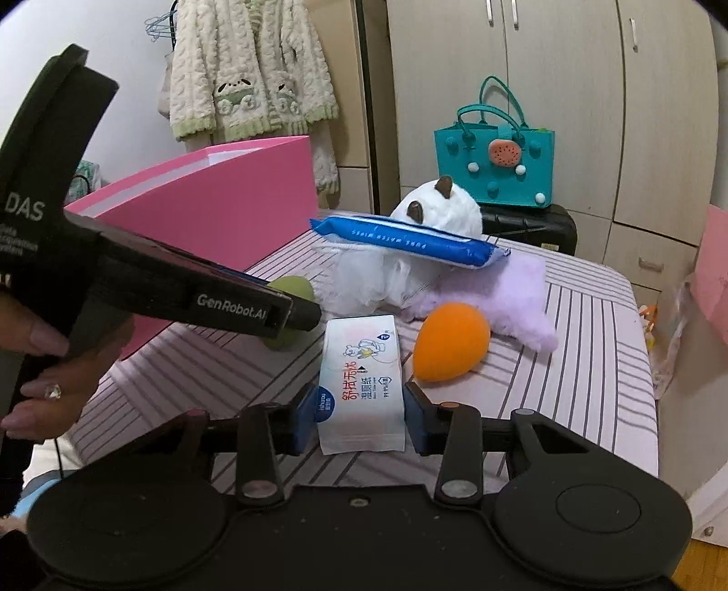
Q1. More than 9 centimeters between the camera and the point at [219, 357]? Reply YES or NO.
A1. YES

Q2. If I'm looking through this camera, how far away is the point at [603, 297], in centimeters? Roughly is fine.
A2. ~24 centimeters

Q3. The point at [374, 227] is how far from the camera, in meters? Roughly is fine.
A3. ~0.21 meters

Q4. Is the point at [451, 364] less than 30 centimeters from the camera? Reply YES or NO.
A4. YES

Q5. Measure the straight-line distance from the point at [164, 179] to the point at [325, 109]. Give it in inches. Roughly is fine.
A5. ~31 inches

